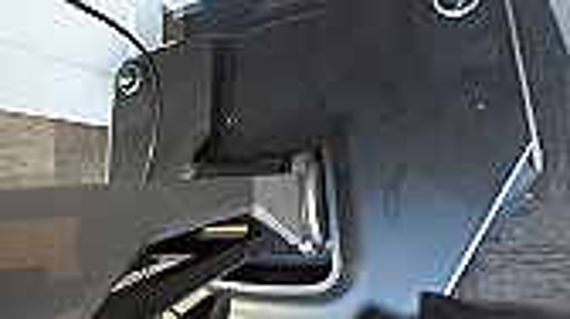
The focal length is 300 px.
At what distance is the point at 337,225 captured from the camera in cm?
35.9

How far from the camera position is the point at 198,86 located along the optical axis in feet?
1.66

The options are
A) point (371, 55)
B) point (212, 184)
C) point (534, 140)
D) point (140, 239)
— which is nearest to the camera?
point (140, 239)

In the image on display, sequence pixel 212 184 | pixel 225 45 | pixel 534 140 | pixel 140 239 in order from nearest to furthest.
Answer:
pixel 140 239
pixel 212 184
pixel 534 140
pixel 225 45

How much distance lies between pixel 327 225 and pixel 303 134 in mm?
150

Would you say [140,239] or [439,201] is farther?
[439,201]

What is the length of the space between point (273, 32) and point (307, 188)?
0.33 metres

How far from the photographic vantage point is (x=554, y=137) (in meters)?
0.55

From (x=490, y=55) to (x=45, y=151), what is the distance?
4.280ft

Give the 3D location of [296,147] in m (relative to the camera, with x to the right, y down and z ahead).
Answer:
(0.030, -0.022, 0.446)

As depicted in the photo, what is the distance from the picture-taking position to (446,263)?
0.34 m

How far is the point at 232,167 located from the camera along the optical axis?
1.226 ft

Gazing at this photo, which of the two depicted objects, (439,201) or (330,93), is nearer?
(439,201)

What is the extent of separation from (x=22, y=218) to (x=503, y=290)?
753 mm

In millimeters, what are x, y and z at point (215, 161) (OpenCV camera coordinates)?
(-99, -2, 481)

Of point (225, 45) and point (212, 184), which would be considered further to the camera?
point (225, 45)

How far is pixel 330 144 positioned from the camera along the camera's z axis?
40.7 cm

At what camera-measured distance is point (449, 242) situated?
34.0 centimetres

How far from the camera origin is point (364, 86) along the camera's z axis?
40.3 centimetres

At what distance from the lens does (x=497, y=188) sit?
33.1 centimetres

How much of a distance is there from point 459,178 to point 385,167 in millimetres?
83

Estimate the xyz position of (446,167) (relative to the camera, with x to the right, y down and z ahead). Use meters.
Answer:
(0.202, 0.007, 0.352)

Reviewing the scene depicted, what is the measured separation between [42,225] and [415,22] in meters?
0.44
